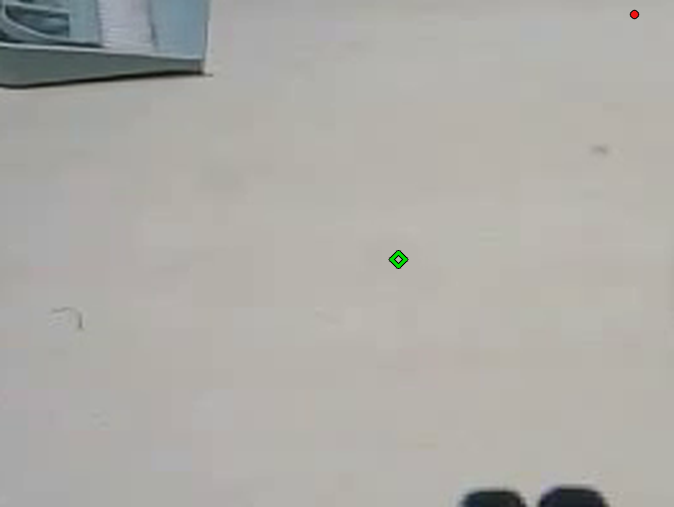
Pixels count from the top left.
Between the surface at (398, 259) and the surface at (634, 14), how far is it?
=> 231 mm
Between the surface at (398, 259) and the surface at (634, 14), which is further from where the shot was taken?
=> the surface at (634, 14)
